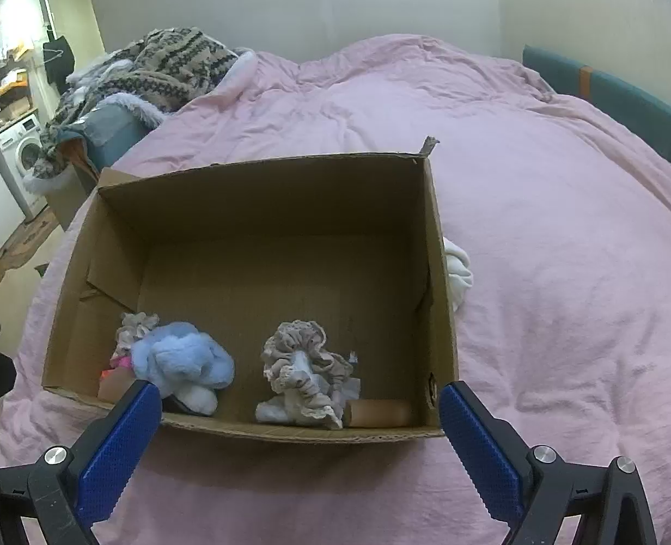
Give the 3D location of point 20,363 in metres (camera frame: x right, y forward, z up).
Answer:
(-0.403, 0.276, -0.114)

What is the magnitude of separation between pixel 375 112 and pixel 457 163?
0.377 metres

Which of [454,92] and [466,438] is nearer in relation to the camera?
[466,438]

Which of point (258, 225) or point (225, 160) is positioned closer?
point (258, 225)

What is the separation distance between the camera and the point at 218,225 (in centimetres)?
29.7

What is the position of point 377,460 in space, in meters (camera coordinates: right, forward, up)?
(0.032, 0.203, -0.128)

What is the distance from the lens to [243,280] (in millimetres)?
300

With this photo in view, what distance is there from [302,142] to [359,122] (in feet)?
0.592

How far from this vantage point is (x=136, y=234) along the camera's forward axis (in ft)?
0.979

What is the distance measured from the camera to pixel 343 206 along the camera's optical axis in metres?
0.272

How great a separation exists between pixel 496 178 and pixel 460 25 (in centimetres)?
143.3

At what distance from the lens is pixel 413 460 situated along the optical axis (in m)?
0.198

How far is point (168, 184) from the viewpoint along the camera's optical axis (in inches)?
9.47

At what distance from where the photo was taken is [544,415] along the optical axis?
0.214 m

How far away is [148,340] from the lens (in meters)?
0.231

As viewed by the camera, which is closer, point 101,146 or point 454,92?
point 101,146

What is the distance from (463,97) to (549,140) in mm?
405
